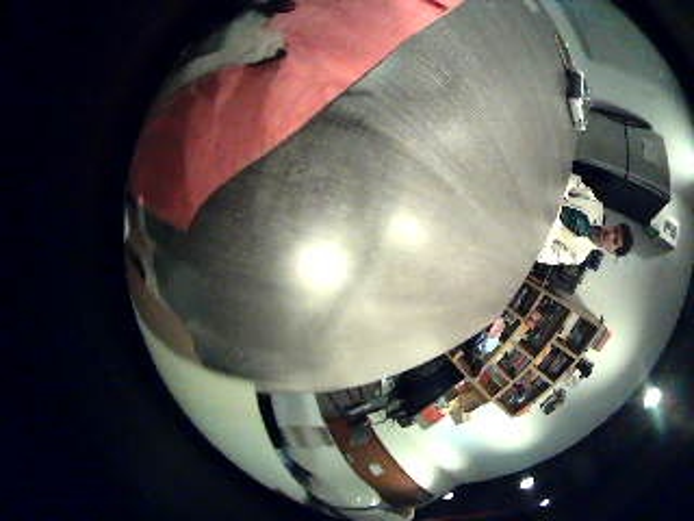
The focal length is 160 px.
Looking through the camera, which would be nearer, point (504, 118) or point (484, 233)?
point (504, 118)

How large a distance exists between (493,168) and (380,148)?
0.121 meters

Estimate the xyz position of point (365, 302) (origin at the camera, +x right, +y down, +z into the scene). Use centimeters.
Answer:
(-4.3, 6.2, 12.8)

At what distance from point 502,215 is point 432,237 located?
0.386 ft

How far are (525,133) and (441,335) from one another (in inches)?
13.03

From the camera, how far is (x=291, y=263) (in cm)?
8.5

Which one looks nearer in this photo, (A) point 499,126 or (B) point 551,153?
(A) point 499,126

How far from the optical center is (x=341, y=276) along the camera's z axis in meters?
0.107

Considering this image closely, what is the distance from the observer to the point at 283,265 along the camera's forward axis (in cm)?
8.1

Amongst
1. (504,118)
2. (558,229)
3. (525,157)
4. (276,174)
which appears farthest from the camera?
(558,229)

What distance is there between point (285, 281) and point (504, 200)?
23.3 cm

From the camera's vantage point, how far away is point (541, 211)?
30.4 centimetres

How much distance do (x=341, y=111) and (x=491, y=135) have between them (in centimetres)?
13.3

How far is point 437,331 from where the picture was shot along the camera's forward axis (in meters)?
0.227

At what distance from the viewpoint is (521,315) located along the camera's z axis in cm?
155.6

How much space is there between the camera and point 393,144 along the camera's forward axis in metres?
0.093

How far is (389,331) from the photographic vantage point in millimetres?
161

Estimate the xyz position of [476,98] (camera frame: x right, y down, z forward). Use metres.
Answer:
(0.051, -0.112, 0.111)

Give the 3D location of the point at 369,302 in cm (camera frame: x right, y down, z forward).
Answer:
(-4.0, 6.3, 13.1)

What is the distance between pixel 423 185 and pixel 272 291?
0.131 m

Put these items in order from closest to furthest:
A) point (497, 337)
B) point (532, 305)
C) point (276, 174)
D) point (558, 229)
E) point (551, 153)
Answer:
point (276, 174), point (551, 153), point (558, 229), point (497, 337), point (532, 305)

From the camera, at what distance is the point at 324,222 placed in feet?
0.290

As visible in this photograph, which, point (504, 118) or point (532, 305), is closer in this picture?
point (504, 118)
